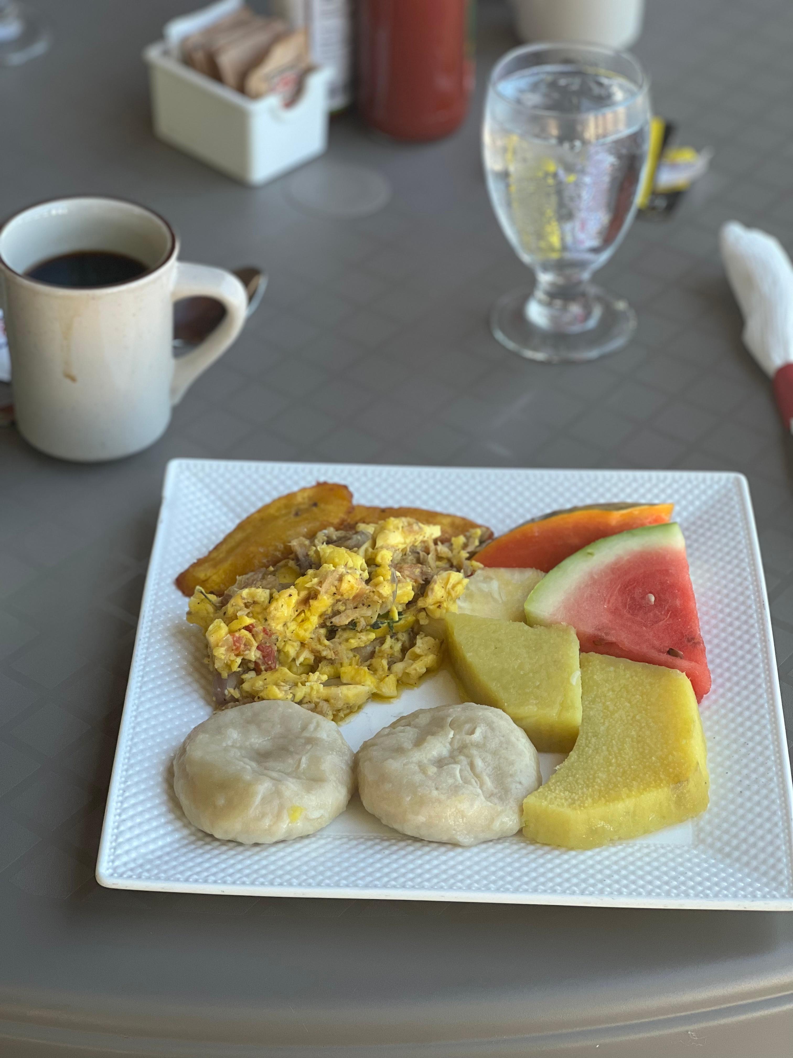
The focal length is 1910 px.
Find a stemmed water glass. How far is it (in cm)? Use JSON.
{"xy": [566, 190], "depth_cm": 92.3}
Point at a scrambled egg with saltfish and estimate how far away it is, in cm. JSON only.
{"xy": [337, 618], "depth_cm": 78.4}
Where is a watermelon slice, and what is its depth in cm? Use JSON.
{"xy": [629, 600], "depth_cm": 79.9}
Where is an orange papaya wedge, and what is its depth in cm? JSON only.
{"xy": [567, 533], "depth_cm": 83.1}
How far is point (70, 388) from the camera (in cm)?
86.9
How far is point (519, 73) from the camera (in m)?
0.97
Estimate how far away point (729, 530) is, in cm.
85.4
